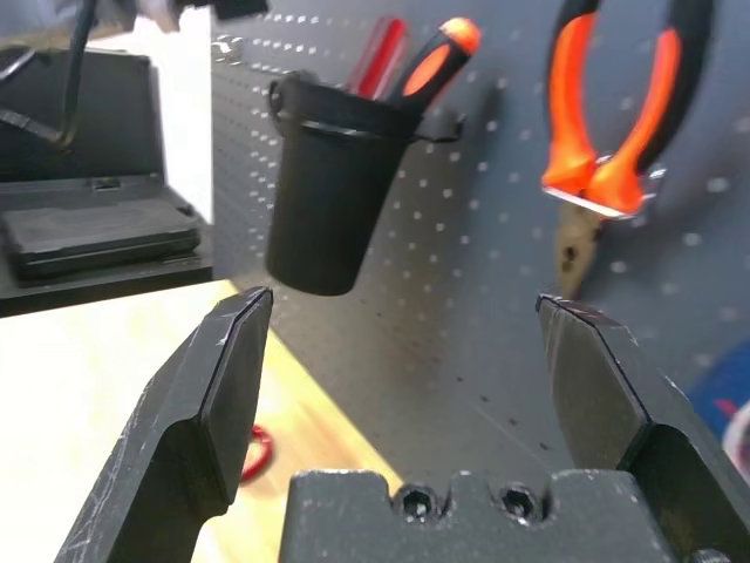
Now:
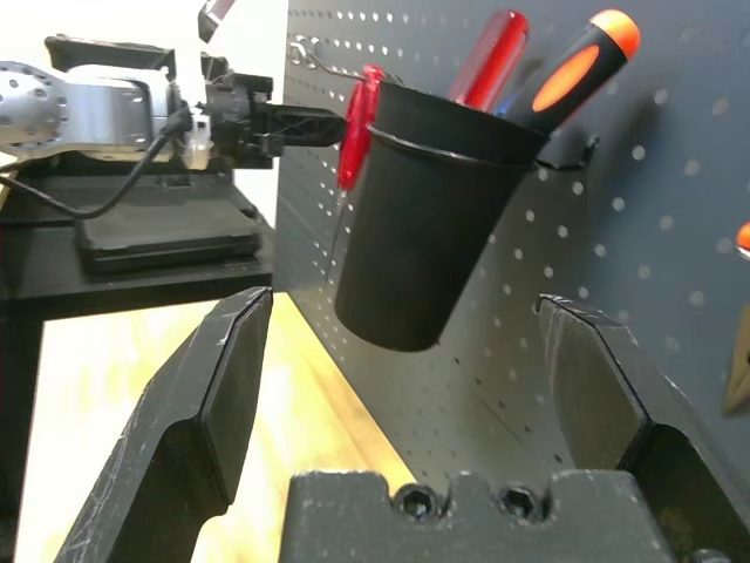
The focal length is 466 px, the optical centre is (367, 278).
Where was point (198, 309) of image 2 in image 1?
[138, 303]
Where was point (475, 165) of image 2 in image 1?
[369, 140]
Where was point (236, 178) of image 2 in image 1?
[169, 178]
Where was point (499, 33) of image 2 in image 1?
[384, 34]
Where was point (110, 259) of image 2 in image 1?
[44, 262]
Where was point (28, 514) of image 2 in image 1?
out of view
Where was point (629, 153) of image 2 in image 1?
[485, 126]
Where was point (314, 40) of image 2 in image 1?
[236, 39]
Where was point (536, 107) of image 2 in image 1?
[405, 93]
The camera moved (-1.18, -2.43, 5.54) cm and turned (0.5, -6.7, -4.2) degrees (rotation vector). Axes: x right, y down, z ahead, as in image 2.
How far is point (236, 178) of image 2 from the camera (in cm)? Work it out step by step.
Same point in image 1: (169, 178)
Lens distortion: small
Without the rotation = (169, 178) rotated by (-0.5, 6.7, 4.2) degrees = (238, 174)
Shift in y = 174 - 178 = -4 px, too small to triangulate
Depth by eye ~ 128.9 cm
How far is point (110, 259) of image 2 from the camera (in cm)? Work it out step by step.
Same point in image 1: (44, 262)
Lens distortion: small
Without the rotation = (44, 262) rotated by (-0.5, 6.7, 4.2) degrees = (121, 247)
Shift in y = 247 - 259 = -12 px
Pixels from centre = 247 - 278 = -31 px
Depth = (focal length * move down - pixels from centre * move ahead) / shift = (466 * (-2.43) - (-31) * 5.54) / (-12) = (-1132.38 - (-171.74)) / (-12) = -960.64 / (-12) = 80.1 cm
